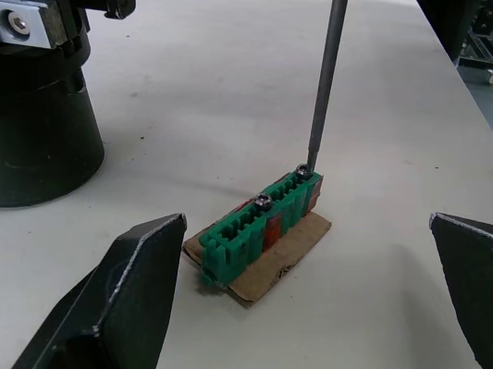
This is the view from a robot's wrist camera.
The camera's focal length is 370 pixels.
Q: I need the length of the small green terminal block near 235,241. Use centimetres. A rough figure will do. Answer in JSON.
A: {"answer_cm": 4}
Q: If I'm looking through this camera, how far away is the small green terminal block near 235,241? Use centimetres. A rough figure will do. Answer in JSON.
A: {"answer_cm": 10}
